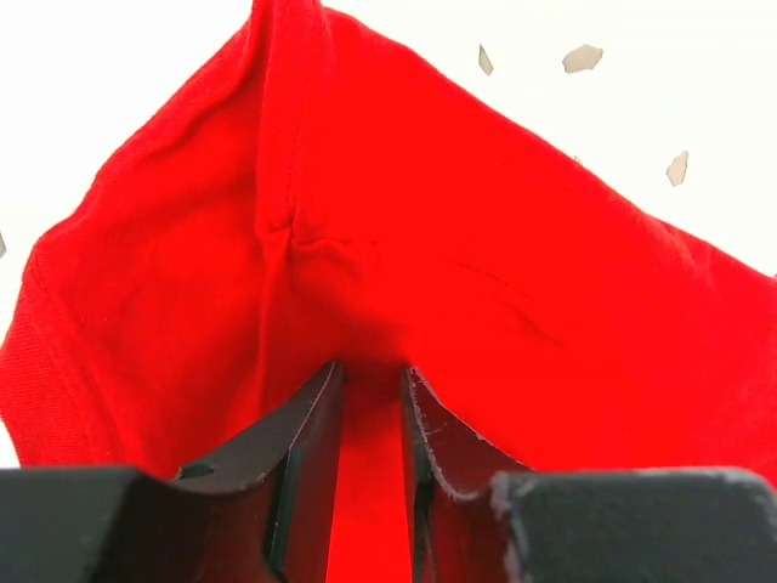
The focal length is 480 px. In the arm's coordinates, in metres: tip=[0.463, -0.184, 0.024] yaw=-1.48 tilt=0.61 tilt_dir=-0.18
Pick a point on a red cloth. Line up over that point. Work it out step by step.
Red cloth: pixel (322, 203)
Spot straight below the gripper: (370, 373)
Gap right in the picture ~ -0.014 m
Gap up in the picture ~ 0.053 m
Picture right, in the arm's axes = (cos(yaw), sin(yaw)) = (cos(-1.48), sin(-1.48)) = (0.091, -0.996)
Picture up, in the arm's axes = (-sin(yaw), cos(yaw)) = (0.996, 0.091)
Move = gap right * picture right + gap up * picture up = -0.014 * (0.091, -0.996) + 0.053 * (0.996, 0.091) = (0.052, 0.019) m
New position = tip + move = (0.463, -0.184) + (0.052, 0.019) = (0.515, -0.165) m
Distance to move = sqrt(0.052**2 + 0.019**2) = 0.055 m
Lined up to begin with (within 0.02 m)? 0.055 >= 0.02, so no
